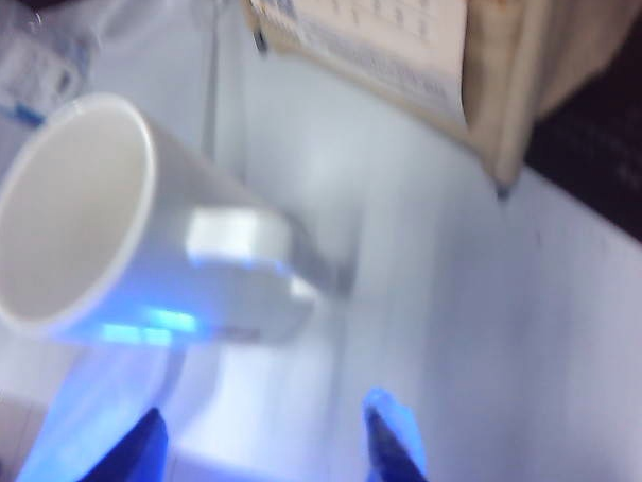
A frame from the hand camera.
jaw tips to the calendar forward along the approach axis - 0.14 m
side offset from the gripper to the calendar - 0.04 m right
required lateral move for the white cup - left
the calendar height off gripper centerline, wrist view - 0.05 m up
axial distance tip to the white cup - 0.11 m
